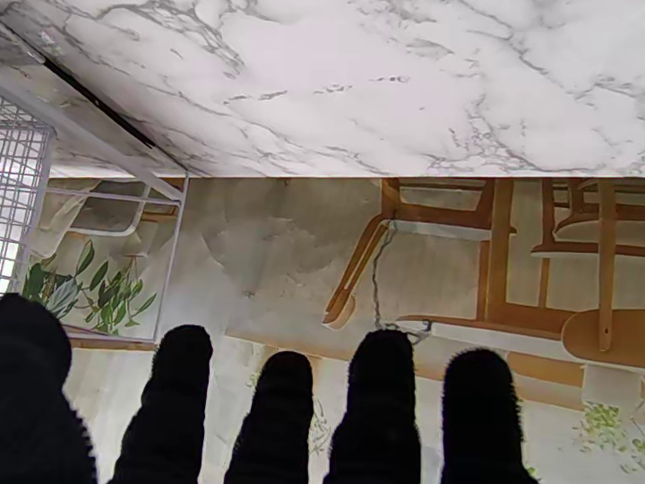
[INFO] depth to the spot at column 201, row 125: 37 cm
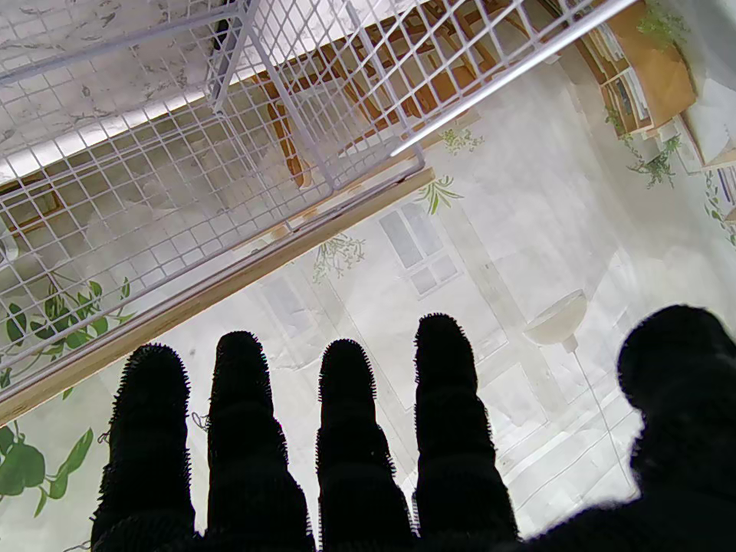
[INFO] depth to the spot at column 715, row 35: 100 cm
